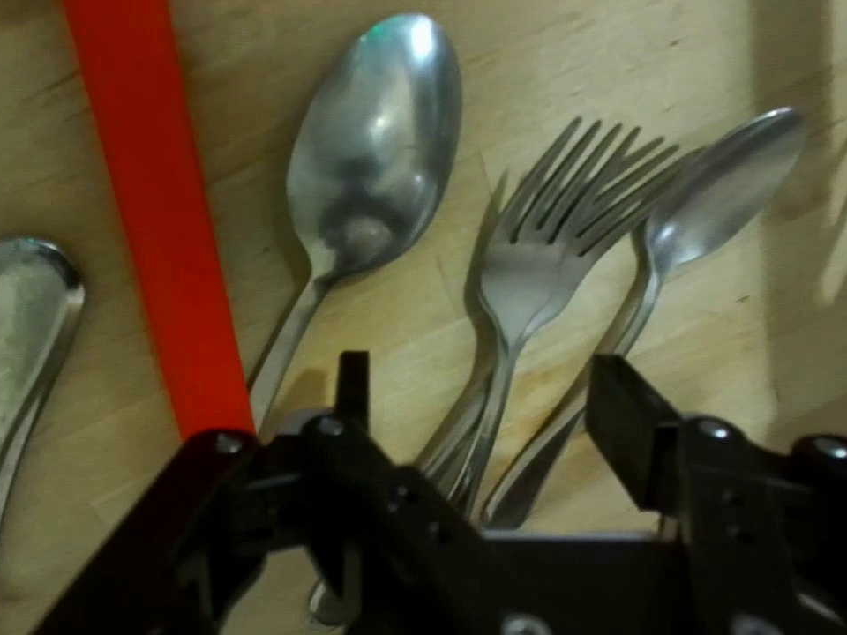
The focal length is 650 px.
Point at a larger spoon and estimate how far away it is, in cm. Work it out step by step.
Location: (376, 151)
Endpoints: (287, 205), (414, 243)
Size in pixels = √((414 - 287)² + (243 - 205)²) = 133 px
Actual size ≈ 3.4 cm
Depth = focal length × actual size / size in pixels = 650 × 3.4 / 133 = 16.6 cm
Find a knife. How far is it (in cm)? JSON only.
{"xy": [16, 334], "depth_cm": 15.7}
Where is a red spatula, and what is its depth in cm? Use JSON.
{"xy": [161, 221], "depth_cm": 15.0}
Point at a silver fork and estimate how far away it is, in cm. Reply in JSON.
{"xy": [527, 273], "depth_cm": 19.5}
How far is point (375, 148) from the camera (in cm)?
15.8
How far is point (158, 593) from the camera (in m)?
0.08
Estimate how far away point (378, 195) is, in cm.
16.2
